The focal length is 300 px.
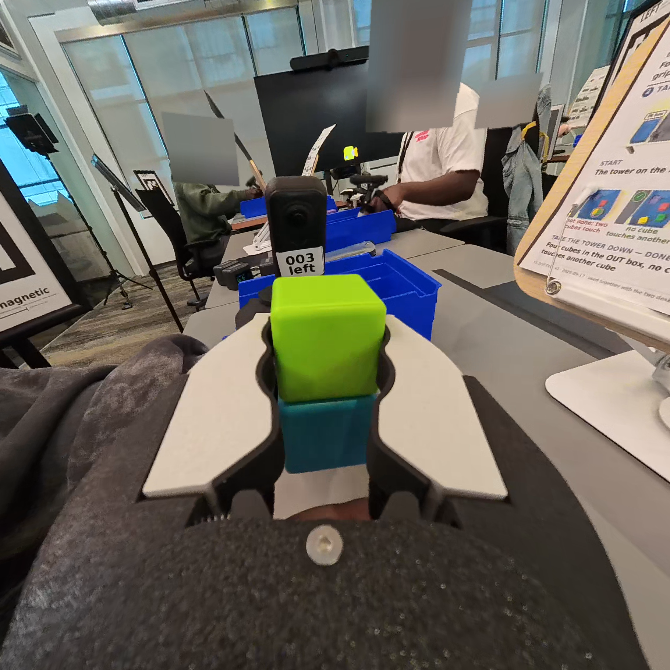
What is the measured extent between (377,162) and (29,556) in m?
4.99

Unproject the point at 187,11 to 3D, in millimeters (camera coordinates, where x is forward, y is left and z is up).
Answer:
(3573, 1764, 3853)

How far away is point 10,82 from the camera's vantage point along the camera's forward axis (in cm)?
325.2

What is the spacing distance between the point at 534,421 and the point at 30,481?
1.697 feet

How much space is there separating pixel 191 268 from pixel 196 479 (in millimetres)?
2477

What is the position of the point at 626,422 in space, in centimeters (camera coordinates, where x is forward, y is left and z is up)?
(27.9, -26.9, -8.2)

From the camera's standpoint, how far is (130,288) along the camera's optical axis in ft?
13.12

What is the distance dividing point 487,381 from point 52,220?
5.09m

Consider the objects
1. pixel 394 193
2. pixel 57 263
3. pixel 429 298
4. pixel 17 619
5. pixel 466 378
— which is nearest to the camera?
pixel 17 619

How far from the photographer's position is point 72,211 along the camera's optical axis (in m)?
3.69

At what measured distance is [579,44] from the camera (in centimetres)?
429.8

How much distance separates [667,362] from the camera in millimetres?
306

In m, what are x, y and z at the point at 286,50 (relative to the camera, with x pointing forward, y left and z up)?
(4.092, 0.664, 3.859)

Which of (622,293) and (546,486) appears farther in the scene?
(622,293)

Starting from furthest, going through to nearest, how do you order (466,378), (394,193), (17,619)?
(394,193)
(466,378)
(17,619)

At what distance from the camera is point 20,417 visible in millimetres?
312

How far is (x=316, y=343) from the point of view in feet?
0.35

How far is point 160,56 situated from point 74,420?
546.5cm

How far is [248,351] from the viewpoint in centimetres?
10.0

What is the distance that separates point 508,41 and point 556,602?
6.45m

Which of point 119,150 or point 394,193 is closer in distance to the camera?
point 394,193

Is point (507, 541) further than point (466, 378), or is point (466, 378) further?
point (466, 378)

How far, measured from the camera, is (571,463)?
0.26 meters
